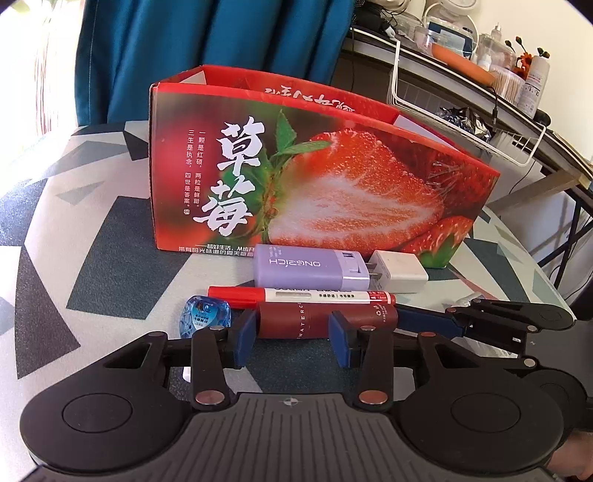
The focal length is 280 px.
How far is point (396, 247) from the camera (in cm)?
24.4
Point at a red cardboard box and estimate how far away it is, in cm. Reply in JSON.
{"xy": [256, 158], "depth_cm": 16.9}
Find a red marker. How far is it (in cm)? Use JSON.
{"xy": [239, 297], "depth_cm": 17.3}
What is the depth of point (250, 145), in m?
0.162
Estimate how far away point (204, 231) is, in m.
0.199
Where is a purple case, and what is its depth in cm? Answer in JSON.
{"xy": [278, 266], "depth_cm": 19.3}
